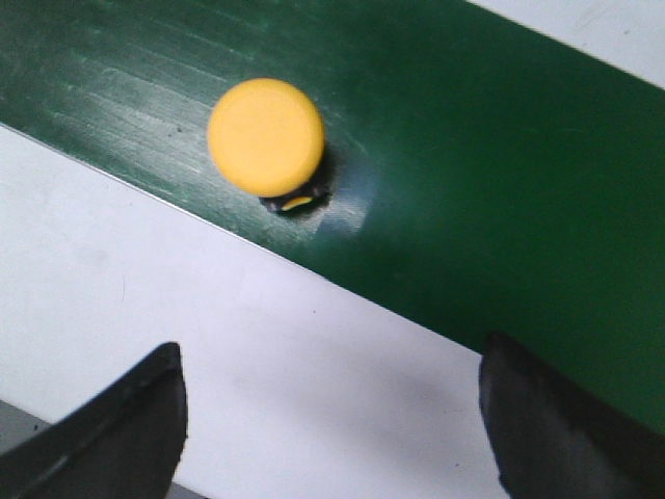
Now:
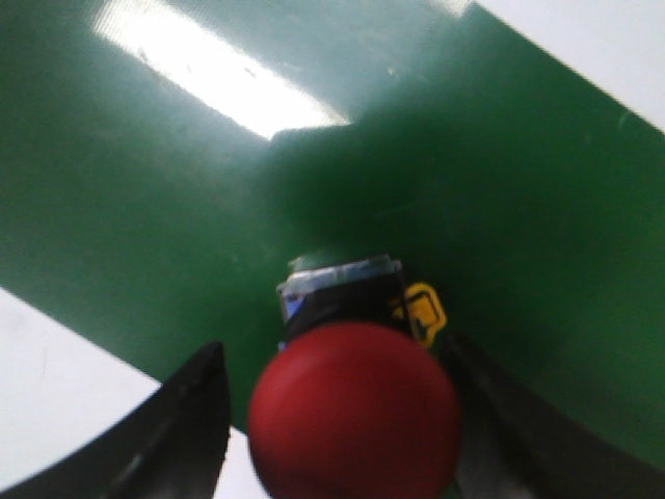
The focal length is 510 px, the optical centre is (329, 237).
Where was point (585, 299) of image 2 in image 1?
[498, 135]
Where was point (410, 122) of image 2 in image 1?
[365, 34]
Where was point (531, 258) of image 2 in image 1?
[457, 112]
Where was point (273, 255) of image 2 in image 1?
hidden
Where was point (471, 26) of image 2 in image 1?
out of view
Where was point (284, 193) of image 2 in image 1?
hidden
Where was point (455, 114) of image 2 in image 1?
[393, 26]
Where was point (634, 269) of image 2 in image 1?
[526, 111]
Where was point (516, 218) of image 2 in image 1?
[443, 87]
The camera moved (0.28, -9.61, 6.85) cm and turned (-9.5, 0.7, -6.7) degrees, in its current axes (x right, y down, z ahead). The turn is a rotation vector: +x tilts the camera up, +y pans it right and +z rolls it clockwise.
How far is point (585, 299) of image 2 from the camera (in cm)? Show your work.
Match in image 1: (498, 135)
Lens distortion: small
Without the rotation = (498, 135) rotated by (9.5, -0.7, 6.7) degrees = (515, 65)
Parallax in y = 65 − 299 = -234 px
Pixels from centre = 65 − 237 = -172 px
Depth = (focal length × move down − pixels from centre × move ahead) ÷ parallax = (510 × (-9.61) − (-172) × 6.85) ÷ (-234) = (-4901.1 − (-1178.2)) ÷ (-234) = -3722.9 ÷ (-234) = 15.9 cm
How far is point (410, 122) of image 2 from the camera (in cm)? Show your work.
Match in image 1: (365, 34)
Lens distortion: small
Without the rotation = (365, 34) rotated by (9.5, -0.7, 6.7) degrees = (392, -65)
Parallax in y = -65 − 122 = -187 px
Pixels from centre = -65 − 237 = -302 px
Depth = (focal length × move down − pixels from centre × move ahead) ÷ parallax = (510 × (-9.61) − (-302) × 6.85) ÷ (-187) = (-4901.1 − (-2068.7)) ÷ (-187) = -2832.4 ÷ (-187) = 15.1 cm
